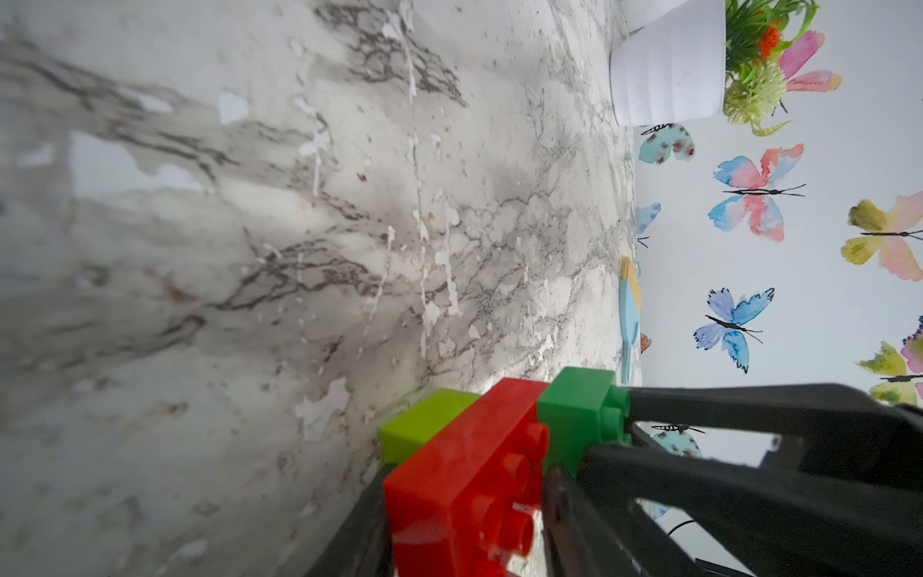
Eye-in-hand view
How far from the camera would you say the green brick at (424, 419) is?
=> 9.7cm
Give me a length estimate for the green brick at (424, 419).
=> 3.1cm
